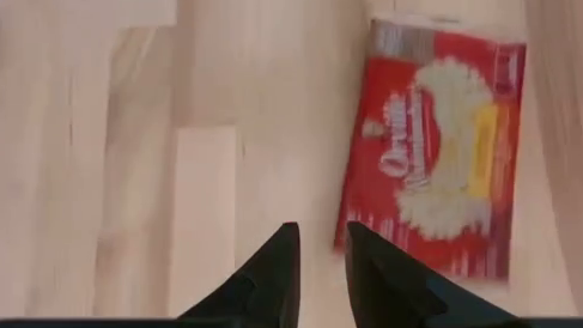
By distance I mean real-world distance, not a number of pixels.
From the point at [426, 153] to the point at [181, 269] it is 17.1 centimeters.
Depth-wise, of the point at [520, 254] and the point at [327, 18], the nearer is the point at [520, 254].
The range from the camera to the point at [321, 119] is 26.2 centimeters.
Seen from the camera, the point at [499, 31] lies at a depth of 27.0 centimeters.
